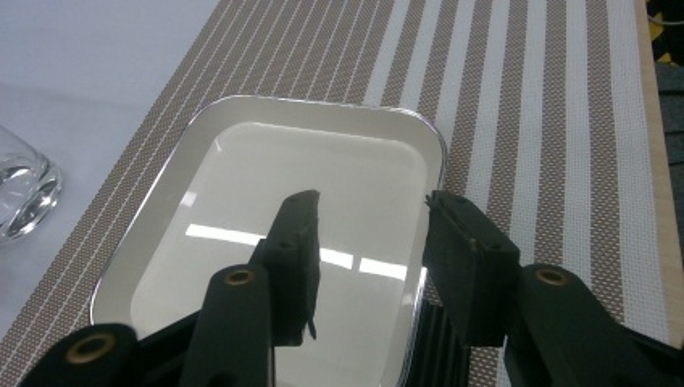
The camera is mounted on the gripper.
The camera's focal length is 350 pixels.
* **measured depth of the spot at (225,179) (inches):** 8
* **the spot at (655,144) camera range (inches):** 7
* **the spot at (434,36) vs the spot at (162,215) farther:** spot at (434,36)
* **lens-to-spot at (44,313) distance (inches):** 7
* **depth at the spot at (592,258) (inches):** 6
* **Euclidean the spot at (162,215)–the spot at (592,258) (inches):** 9
